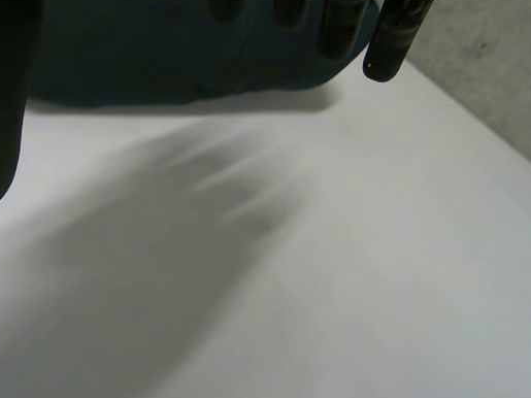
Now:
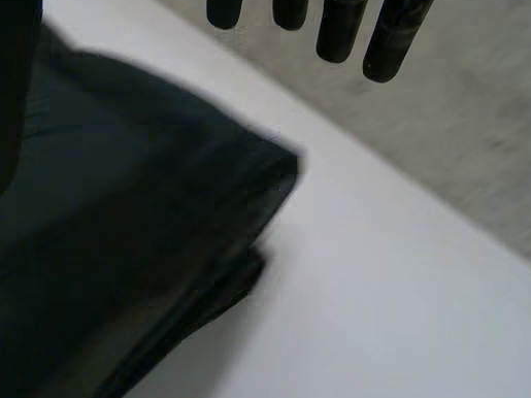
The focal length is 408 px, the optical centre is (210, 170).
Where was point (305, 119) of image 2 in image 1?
[412, 81]
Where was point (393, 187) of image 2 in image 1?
[500, 162]
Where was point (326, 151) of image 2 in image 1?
[432, 117]
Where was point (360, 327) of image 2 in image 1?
[456, 298]
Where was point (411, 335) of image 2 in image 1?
[508, 314]
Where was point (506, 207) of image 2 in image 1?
out of view
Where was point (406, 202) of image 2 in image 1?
[514, 179]
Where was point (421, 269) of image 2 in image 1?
[523, 250]
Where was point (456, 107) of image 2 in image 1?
out of view
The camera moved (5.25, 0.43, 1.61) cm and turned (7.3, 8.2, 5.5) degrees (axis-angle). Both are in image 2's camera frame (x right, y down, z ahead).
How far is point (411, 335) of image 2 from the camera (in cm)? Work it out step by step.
In image 1: (508, 314)
Lens distortion: small
Without the rotation = (508, 314) rotated by (-7.3, -8.2, -5.5) degrees = (452, 333)
Shift in x = 452 − 411 = 41 px
Pixels from centre = 452 − 210 = 242 px
Depth = (focal length × move right − pixels from centre × move ahead) / shift = (408 × 5.25 − 242 × 1.61) / 41 = (2142 − 389.62) / 41 = 1752.38 / 41 = 42.7 cm
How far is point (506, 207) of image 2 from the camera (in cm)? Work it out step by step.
In image 1: out of view, so can't triangulate
Depth ≈ 57.3 cm
